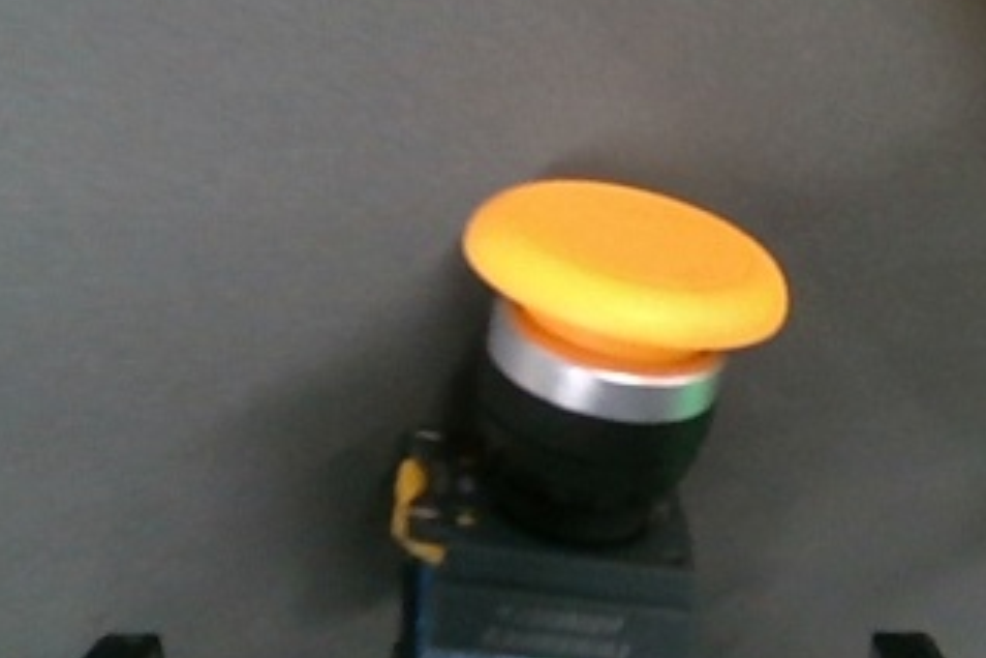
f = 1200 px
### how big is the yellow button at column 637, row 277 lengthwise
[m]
0.038 m

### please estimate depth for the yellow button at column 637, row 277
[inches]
5.3 in

